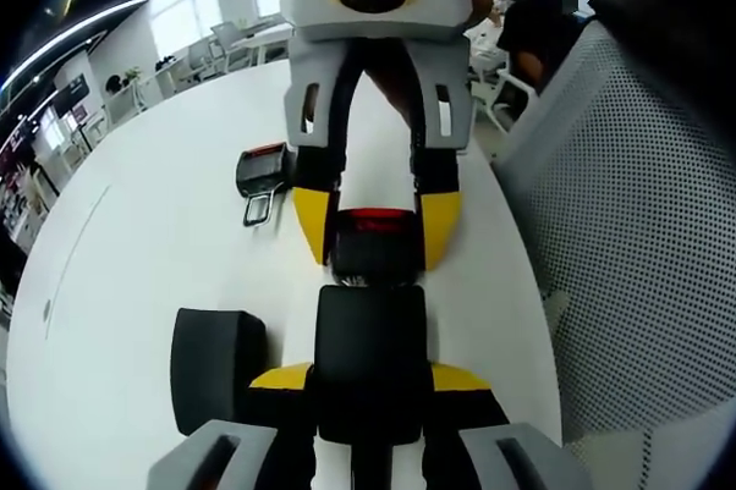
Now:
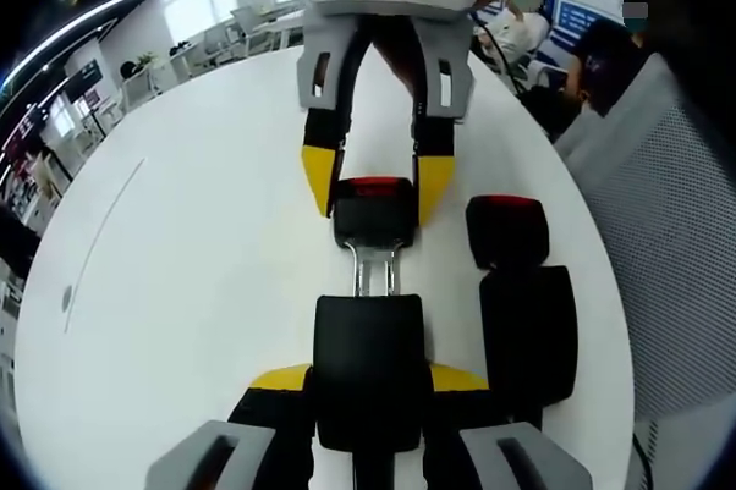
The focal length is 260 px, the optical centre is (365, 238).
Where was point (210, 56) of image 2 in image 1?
[194, 72]
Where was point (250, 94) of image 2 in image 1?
[194, 119]
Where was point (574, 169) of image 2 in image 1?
[504, 167]
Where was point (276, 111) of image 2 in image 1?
[208, 136]
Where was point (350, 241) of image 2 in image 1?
moved
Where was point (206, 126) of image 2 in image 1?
[154, 152]
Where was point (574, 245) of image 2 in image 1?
[479, 254]
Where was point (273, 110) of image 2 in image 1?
[206, 135]
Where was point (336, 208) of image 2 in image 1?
moved
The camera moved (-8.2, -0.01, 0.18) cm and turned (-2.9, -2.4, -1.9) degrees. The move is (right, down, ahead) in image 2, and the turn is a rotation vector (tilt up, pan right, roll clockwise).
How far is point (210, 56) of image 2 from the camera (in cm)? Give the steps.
Same point in image 1: (194, 72)
Lens distortion: too large to triangulate
Depth ≈ 216.8 cm
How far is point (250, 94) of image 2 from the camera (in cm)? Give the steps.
Same point in image 1: (194, 119)
Lens distortion: too large to triangulate
Depth ≈ 32.2 cm
